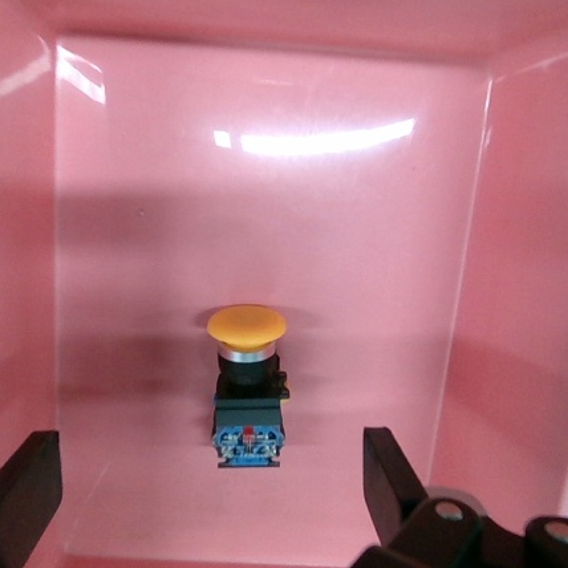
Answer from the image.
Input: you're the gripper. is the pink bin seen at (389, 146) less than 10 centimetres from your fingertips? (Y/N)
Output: N
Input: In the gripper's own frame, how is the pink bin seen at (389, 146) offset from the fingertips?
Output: right: 8.5 centimetres, up: 10.1 centimetres, forward: 11.0 centimetres
